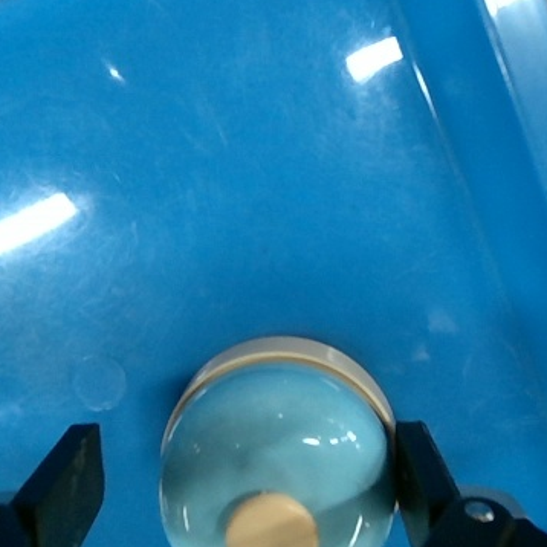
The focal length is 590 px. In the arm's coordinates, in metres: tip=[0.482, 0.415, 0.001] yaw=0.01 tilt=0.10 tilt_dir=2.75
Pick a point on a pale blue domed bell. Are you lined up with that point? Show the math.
Pale blue domed bell: at (274, 459)
Going straight down, the gripper lands at: (247, 440)
Offset right in the picture ≈ 0.011 m
Offset up in the picture ≈ 0.009 m, ignoring height (the point only appears below the landing spot because of the viewpoint)
Picture right, in the arm's axes = (cos(yaw), sin(yaw)) = (cos(0.01), sin(0.01)) = (1.000, 0.010)
Picture up, in the arm's axes = (-sin(yaw), cos(yaw)) = (-0.010, 1.000)
Move = offset right · picture right + offset up · picture up = 0.011 · (1.000, 0.010) + 0.009 · (-0.010, 1.000) = (0.011, 0.009) m
Goal = tip + move = (0.482, 0.415) + (0.011, 0.009) = (0.493, 0.424) m
Length of the move = √(0.011² + 0.009²) = 0.014 m
Lined up (within 0.02 m)? 0.014 < 0.02, so yes
